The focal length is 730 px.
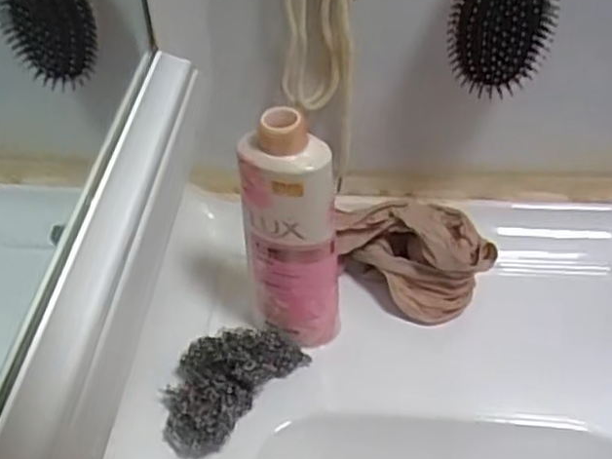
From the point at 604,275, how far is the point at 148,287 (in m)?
0.377

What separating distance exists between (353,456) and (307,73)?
286 millimetres

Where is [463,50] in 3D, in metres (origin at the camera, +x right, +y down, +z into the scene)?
(0.108, -0.123, 0.501)

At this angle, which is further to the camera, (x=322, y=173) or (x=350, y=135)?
(x=350, y=135)

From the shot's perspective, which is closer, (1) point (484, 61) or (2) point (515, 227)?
(1) point (484, 61)

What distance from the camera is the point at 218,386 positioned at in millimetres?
532

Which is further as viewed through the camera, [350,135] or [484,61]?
[350,135]

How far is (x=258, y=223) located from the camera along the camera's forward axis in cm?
49.2

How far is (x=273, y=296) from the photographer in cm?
54.3

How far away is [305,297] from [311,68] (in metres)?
0.172

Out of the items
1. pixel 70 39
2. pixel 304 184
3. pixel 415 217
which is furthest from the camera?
pixel 415 217

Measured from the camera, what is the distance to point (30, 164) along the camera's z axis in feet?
2.196

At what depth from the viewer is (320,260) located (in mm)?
515

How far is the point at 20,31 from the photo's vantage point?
517 millimetres

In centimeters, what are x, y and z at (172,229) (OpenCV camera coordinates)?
(-11.2, 0.0, 61.3)

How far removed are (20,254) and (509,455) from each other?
435 millimetres

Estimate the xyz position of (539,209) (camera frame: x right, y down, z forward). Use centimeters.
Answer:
(20.4, -1.8, 64.2)

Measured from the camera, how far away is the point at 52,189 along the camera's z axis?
672mm

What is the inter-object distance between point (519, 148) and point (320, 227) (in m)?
0.209

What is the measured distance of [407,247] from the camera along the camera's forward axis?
0.580 meters

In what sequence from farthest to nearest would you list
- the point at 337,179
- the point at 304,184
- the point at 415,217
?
the point at 337,179 > the point at 415,217 > the point at 304,184

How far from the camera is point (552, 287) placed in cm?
61.8

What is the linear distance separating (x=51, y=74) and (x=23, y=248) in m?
0.177
